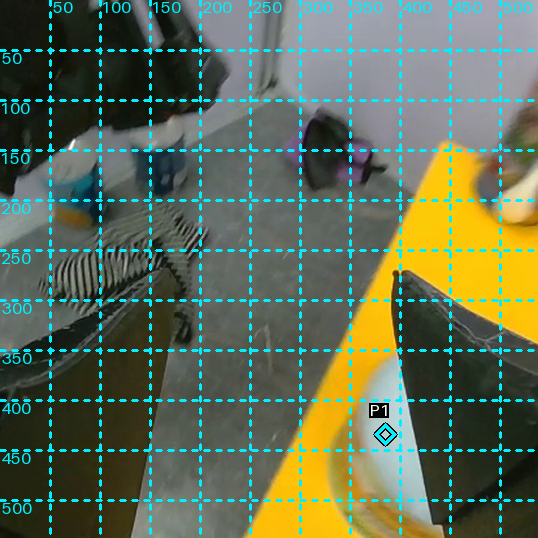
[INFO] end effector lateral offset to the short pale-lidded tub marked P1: right by 4 cm
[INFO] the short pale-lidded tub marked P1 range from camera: 20 cm
